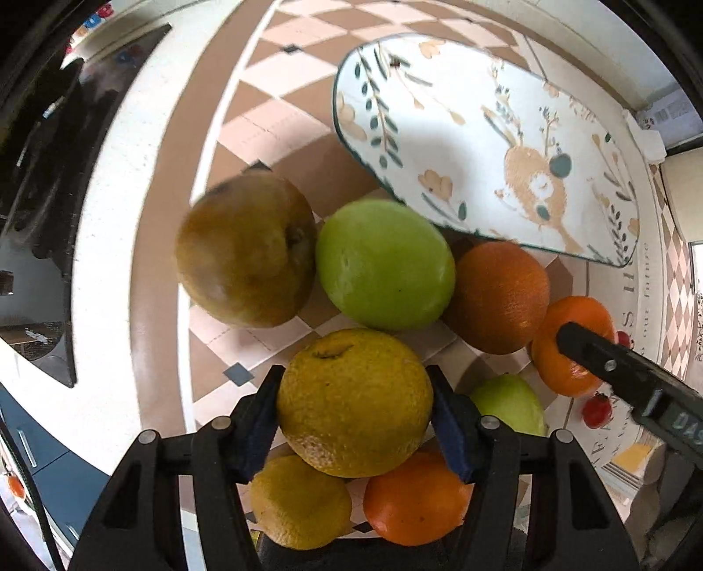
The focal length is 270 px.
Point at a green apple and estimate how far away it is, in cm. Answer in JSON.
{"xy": [384, 262], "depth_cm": 9.5}
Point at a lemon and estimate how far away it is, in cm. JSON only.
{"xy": [355, 395], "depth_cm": 8.2}
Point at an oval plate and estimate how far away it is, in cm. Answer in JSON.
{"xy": [484, 147], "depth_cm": 14.6}
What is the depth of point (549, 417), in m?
0.165
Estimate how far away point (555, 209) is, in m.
0.150
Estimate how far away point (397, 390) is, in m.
0.085
